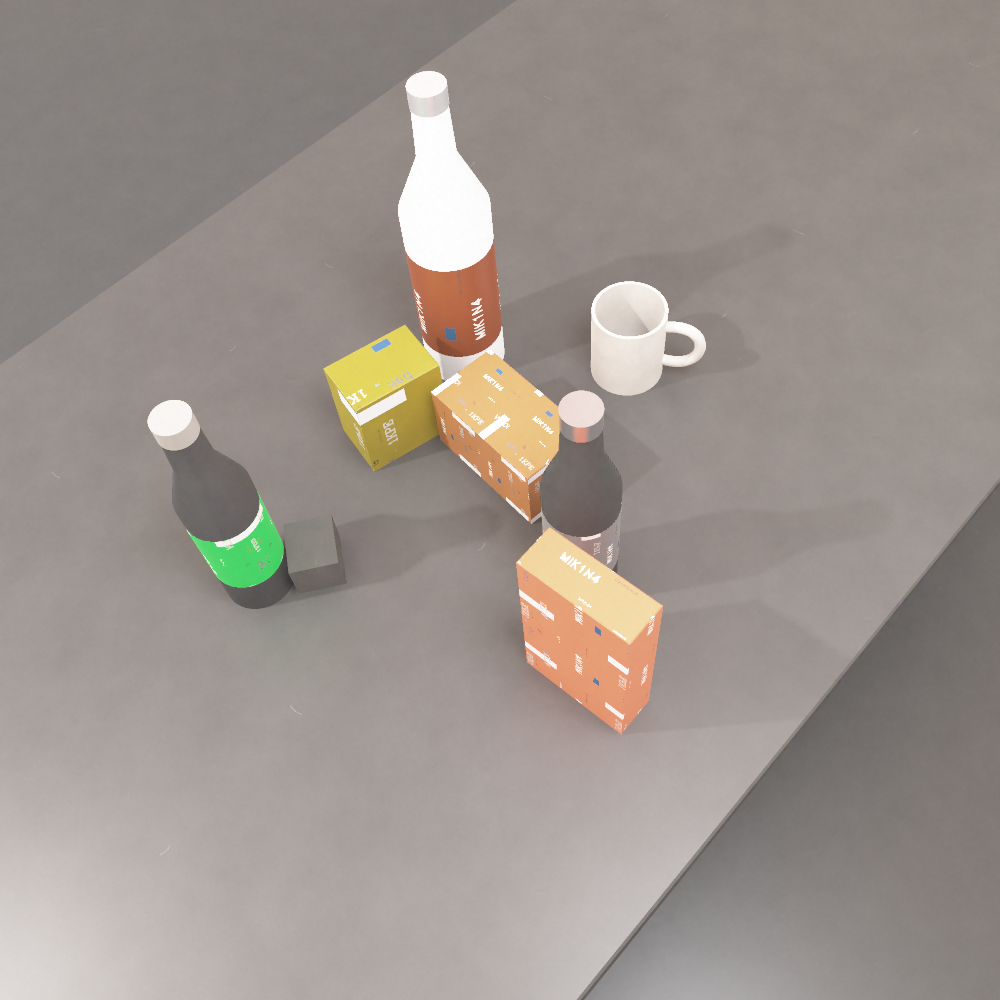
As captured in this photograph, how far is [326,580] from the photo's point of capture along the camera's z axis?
0.871 m

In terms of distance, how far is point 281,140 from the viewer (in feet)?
7.090

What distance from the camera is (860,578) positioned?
853 millimetres

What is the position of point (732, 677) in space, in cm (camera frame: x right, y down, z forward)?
(18.2, 13.9, 81.6)

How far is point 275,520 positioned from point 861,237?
2.119 feet

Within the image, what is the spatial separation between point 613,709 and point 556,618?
102mm

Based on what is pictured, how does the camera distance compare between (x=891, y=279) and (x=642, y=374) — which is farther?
(x=891, y=279)

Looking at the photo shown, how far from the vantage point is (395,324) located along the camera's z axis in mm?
1032

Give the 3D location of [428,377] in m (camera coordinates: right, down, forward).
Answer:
(-0.061, -0.104, 0.886)

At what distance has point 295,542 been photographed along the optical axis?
864 millimetres

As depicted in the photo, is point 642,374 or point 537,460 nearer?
point 537,460

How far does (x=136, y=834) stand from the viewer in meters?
0.782

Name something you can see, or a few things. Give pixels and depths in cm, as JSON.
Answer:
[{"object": "bottle", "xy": [583, 482], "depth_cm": 71.8}]

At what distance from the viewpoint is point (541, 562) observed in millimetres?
688

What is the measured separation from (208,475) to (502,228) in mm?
494

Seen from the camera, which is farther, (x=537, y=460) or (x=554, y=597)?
(x=537, y=460)

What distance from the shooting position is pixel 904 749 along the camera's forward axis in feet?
4.627

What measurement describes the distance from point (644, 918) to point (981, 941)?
78.0 centimetres
